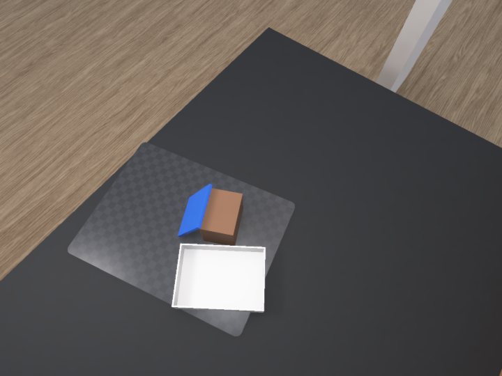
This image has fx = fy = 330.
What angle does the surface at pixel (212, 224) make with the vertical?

90°.

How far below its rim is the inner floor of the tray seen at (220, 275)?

3.6 cm.

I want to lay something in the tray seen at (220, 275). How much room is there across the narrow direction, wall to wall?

12.6 cm.

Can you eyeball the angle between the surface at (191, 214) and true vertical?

31°.

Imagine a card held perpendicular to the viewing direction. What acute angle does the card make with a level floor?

25°.

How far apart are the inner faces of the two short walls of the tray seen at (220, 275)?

18.1 cm.

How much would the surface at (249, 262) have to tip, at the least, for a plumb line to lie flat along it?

90°.

